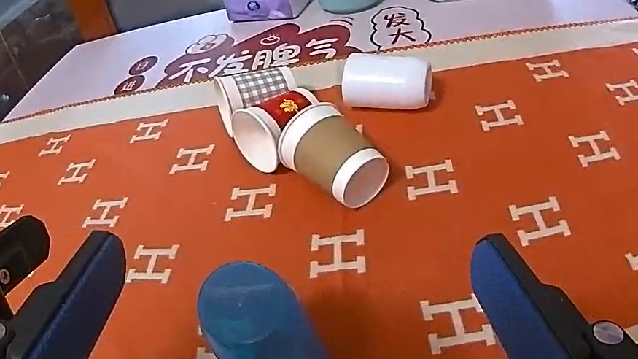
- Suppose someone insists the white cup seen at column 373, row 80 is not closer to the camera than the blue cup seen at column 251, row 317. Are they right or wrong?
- right
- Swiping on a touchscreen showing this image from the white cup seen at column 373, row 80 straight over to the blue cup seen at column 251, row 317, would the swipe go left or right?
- left
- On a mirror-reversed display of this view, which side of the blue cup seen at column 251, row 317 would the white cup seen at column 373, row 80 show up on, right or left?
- left
